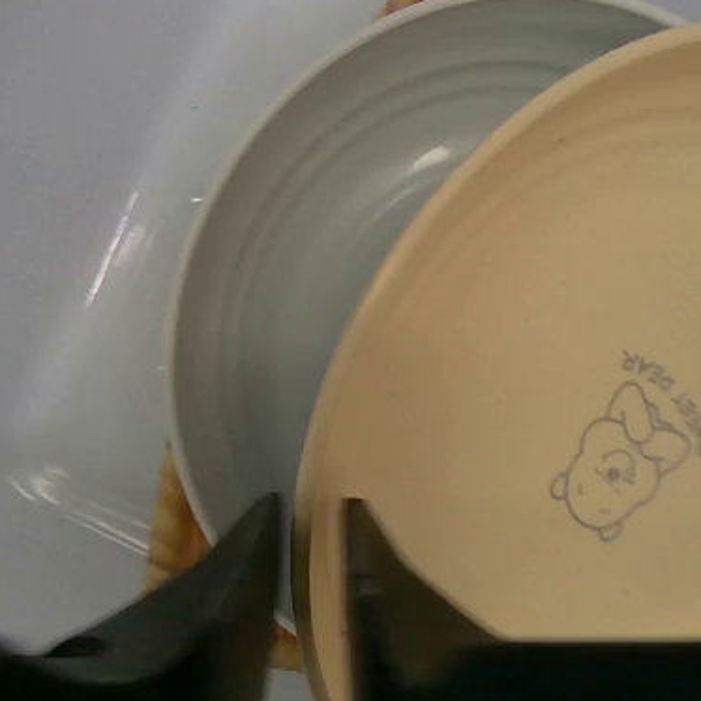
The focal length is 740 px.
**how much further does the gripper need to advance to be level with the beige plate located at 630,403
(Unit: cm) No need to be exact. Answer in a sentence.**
Only counting the approach direction, the beige plate located at 630,403 is forward of the fingertip plane by 3 cm.

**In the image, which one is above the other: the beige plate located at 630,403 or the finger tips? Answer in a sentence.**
The beige plate located at 630,403 appears above the finger tips in the image.

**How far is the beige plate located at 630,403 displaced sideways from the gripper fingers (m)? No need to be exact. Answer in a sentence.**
Compared with the fingertips, the beige plate located at 630,403 sits off to the side by 0.07 m to the right.

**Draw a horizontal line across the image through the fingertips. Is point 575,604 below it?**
Yes.

